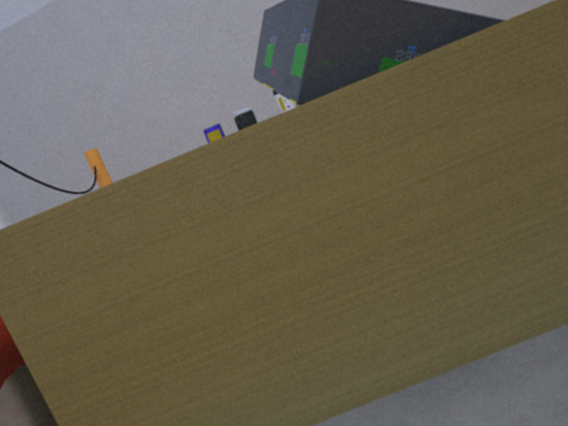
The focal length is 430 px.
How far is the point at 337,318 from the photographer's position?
244 millimetres

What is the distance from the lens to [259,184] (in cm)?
22.7

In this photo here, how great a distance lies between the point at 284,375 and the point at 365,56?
0.19 meters

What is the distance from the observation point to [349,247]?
239 mm

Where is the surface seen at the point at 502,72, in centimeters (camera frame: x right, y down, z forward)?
(11.2, -7.3, 23.7)

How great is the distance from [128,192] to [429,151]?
159mm

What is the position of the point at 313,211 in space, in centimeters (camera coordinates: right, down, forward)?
(1.5, -0.1, 23.3)

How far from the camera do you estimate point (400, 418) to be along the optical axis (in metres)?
0.23

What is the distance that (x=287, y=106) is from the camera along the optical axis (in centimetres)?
168.5

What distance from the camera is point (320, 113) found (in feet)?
0.74

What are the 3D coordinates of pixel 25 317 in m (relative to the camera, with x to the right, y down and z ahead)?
(-0.139, 0.056, 0.220)

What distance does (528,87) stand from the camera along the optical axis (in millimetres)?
240

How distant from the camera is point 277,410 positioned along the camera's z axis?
0.25 m

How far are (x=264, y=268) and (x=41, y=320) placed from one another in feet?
0.41

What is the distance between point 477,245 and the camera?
9.79 inches

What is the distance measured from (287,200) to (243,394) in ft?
0.37
